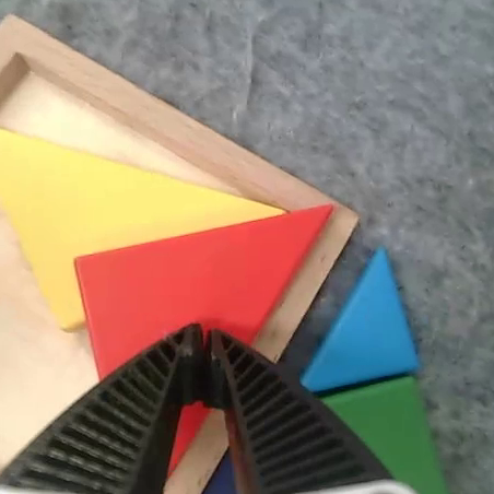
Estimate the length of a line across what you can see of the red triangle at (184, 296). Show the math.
Physical size ≈ 5.7 cm
Edges: (87, 317), (293, 274)
Size in the image = √((293 − 87)² + (317 − 274)²) = 210 px
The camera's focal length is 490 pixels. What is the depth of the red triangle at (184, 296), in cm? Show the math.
Depth = focal length × physical size / size in the image = 490 × 5.7 / 210 = 13.3 cm
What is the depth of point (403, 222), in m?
0.151
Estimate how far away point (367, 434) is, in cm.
13.1
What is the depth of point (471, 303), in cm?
14.7
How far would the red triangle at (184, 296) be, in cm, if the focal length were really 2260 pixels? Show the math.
Depth = focal length × physical size / size in the image = 2260 × 5.7 / 210 = 61.3 cm
